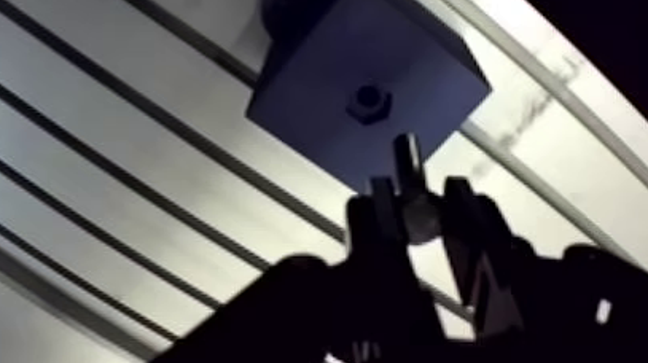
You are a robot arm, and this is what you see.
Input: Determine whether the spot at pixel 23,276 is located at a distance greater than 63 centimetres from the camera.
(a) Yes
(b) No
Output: (b)
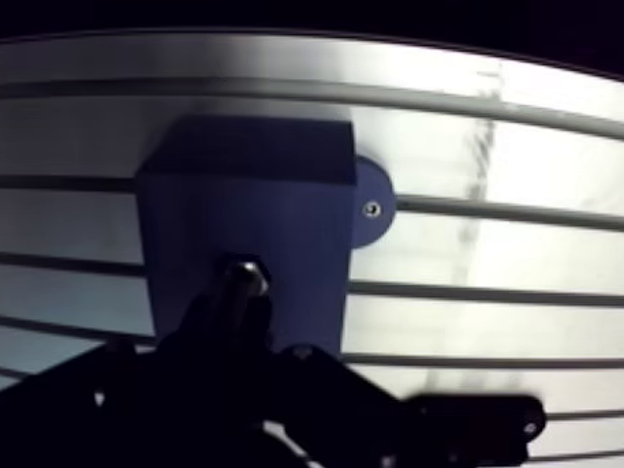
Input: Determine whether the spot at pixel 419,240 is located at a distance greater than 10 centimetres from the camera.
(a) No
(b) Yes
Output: (b)
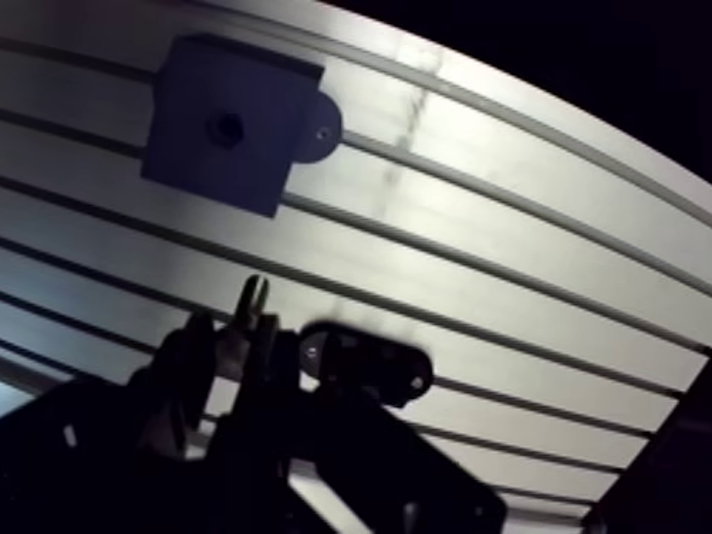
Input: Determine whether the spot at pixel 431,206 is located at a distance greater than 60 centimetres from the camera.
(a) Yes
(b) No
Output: (b)
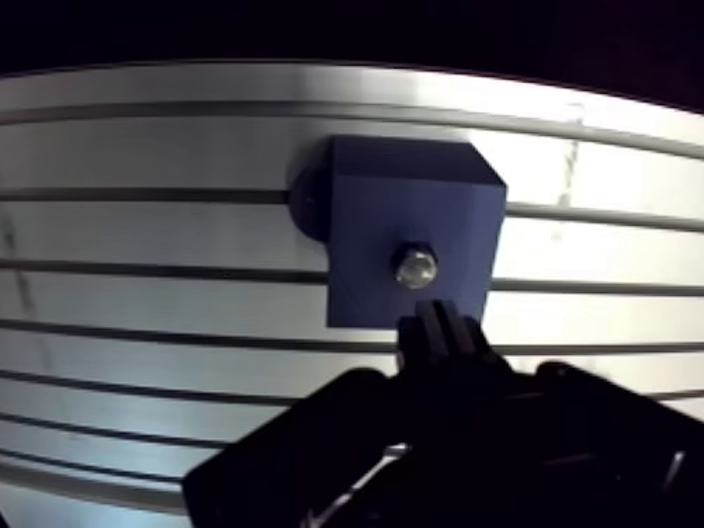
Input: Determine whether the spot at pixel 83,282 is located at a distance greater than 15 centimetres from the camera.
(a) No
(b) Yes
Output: (b)
